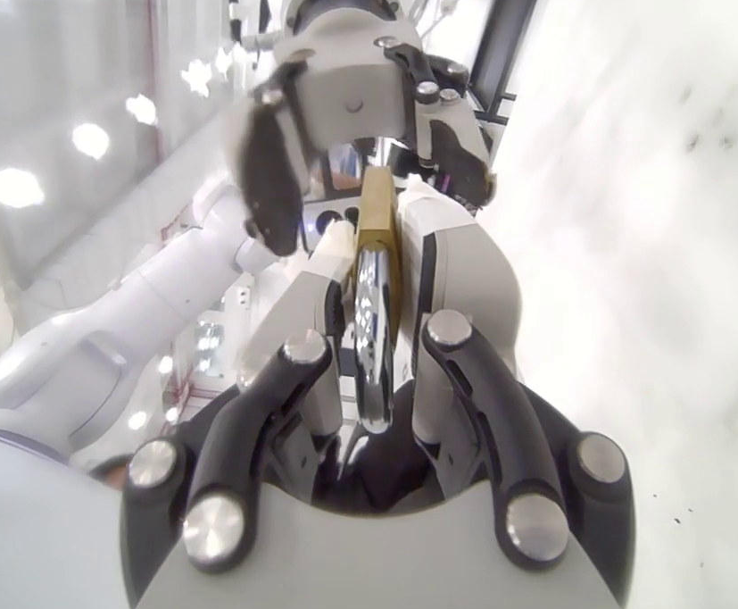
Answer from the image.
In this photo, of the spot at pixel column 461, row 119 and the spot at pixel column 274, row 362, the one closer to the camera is the spot at pixel column 274, row 362.
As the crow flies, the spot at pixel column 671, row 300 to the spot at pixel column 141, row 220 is 5626 mm.
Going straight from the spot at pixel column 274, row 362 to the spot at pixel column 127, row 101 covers 5670 mm.
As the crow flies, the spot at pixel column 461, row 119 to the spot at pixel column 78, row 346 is 424 mm.
